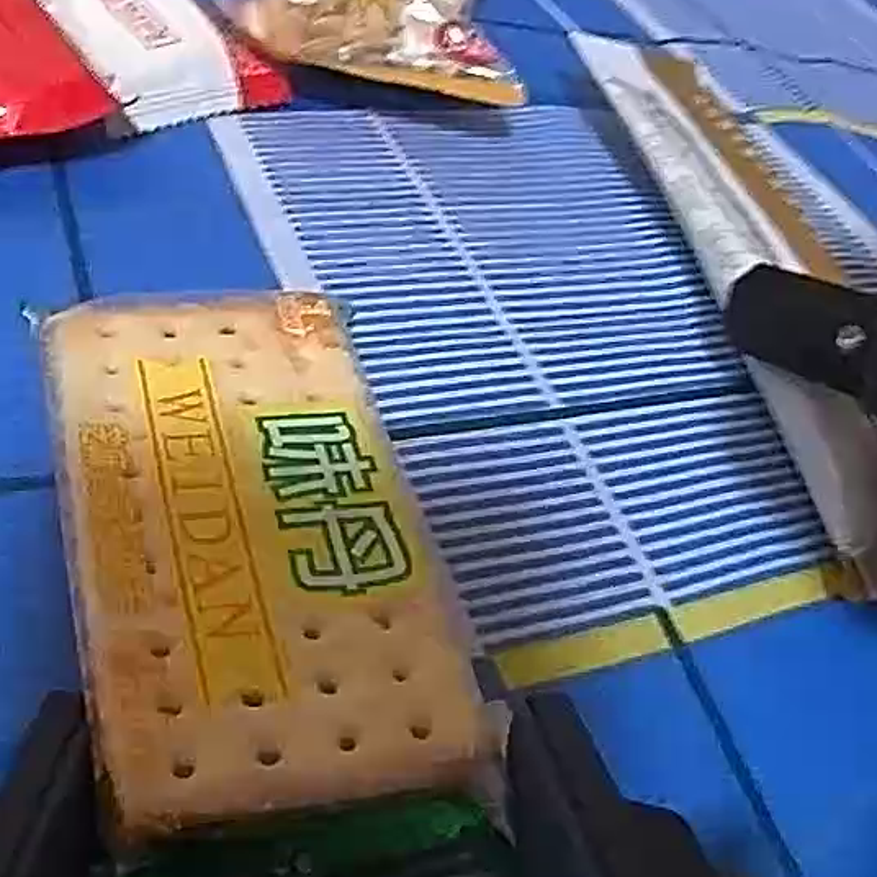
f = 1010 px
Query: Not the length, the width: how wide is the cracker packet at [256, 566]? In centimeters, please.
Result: About 4.7 centimeters.
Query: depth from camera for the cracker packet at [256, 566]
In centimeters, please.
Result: 12.5 centimeters.
